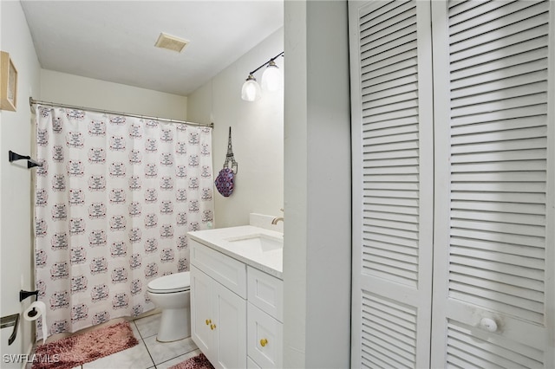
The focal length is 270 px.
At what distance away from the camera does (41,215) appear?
2051 millimetres

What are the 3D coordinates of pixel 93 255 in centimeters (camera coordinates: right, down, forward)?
(-154, 59, 226)

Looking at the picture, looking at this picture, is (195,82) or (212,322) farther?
(195,82)

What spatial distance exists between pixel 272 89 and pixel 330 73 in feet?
3.35

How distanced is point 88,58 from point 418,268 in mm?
3047

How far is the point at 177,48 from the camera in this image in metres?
2.27

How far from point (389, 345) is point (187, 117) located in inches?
133

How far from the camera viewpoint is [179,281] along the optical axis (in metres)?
2.26

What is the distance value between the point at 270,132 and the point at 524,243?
1.73 metres

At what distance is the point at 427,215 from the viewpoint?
0.80m

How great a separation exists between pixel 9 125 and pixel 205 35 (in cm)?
138

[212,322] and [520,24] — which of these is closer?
[520,24]

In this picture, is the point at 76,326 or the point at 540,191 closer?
the point at 540,191

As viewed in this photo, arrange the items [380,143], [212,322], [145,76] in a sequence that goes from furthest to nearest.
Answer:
1. [145,76]
2. [212,322]
3. [380,143]

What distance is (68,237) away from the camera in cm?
216

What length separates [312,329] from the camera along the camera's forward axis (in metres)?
0.88

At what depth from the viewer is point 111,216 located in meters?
2.35

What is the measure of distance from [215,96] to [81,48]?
1175mm

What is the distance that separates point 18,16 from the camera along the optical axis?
167cm

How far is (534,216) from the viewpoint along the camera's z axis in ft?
2.10

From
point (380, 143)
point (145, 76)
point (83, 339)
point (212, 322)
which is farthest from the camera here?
point (145, 76)

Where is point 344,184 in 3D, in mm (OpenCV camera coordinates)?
(238, 2, 957)

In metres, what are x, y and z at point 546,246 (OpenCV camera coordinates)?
(0.62, 0.14, 0.62)
